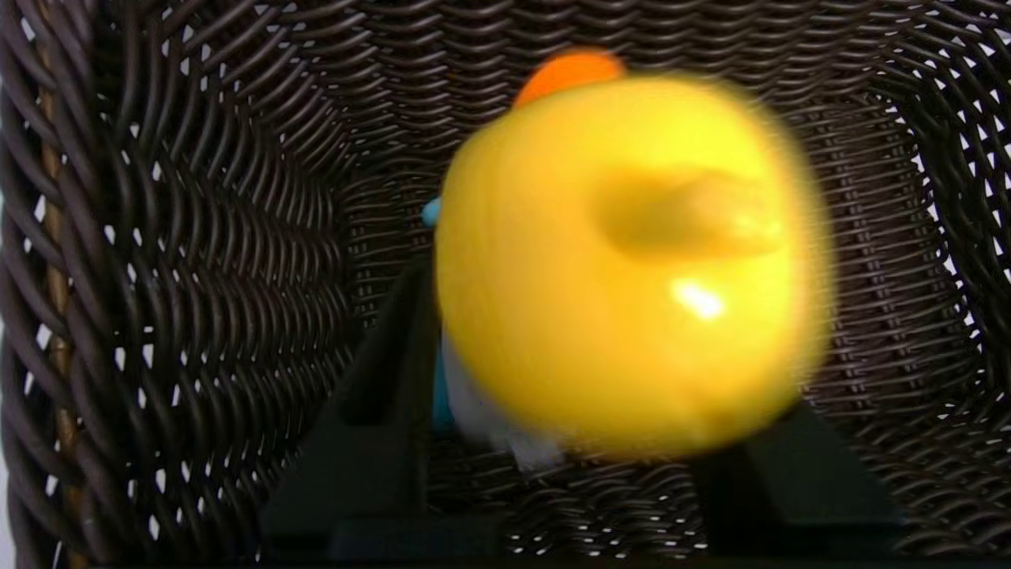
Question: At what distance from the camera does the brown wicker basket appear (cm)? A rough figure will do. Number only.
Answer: 13

